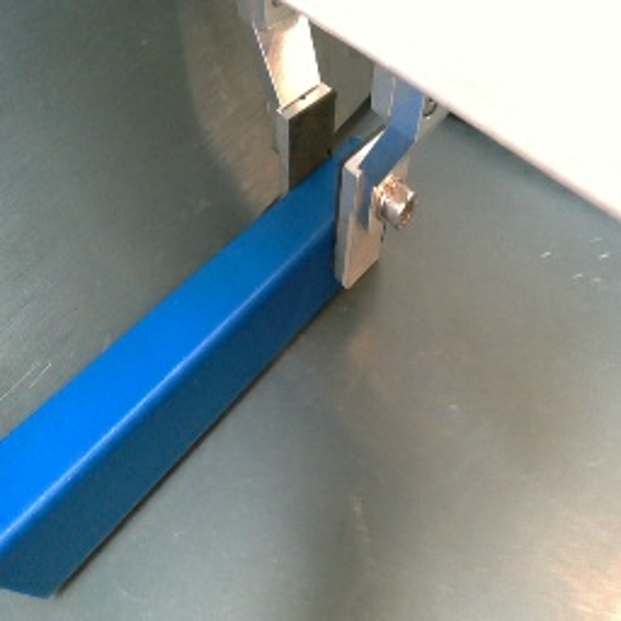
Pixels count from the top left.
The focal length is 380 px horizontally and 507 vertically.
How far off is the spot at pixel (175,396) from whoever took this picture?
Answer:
12 cm
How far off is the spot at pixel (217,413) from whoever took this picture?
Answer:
14 cm
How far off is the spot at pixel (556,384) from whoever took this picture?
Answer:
14 cm
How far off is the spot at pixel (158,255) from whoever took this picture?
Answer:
15 cm
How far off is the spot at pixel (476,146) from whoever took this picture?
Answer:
21 cm
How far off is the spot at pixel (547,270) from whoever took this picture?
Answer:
16 cm
